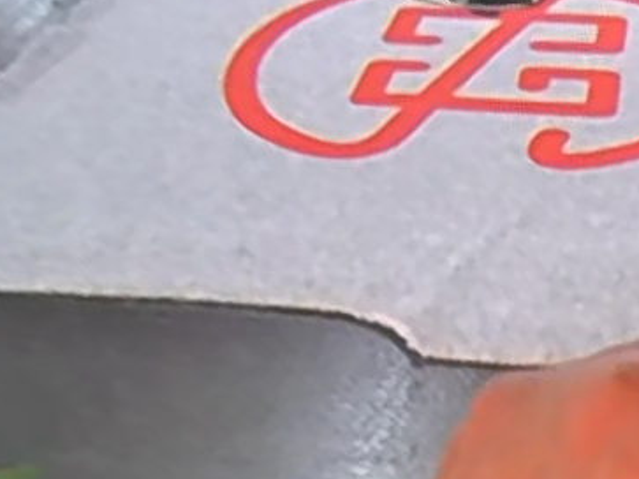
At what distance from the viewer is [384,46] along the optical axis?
0.490 m

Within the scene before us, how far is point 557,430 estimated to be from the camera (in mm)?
181

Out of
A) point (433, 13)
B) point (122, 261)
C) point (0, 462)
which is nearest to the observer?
point (0, 462)

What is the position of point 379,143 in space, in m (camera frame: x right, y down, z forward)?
(0.021, -0.032, 0.423)

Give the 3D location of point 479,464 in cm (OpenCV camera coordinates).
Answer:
(2.5, 3.5, 19.3)

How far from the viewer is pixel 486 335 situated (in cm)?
32.0

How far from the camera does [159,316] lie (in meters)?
0.346

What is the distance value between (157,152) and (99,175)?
0.81 inches

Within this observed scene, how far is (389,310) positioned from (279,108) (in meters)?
0.135

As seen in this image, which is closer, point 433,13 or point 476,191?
point 476,191

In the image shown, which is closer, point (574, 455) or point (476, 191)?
point (574, 455)

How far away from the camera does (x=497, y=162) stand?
1.327ft

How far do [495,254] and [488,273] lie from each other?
1.0 cm

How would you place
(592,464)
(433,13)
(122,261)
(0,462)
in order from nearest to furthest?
(592,464) → (0,462) → (122,261) → (433,13)

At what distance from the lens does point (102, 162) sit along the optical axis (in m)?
0.423

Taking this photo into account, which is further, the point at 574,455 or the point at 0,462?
the point at 0,462

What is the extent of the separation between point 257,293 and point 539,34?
0.203m

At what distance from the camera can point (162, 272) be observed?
359mm

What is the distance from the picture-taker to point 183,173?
411mm

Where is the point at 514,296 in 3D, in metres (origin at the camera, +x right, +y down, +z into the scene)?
(0.052, 0.015, 0.334)

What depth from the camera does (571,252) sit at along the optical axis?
351 millimetres

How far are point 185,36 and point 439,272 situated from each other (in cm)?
20.6

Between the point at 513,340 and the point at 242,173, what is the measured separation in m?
0.127
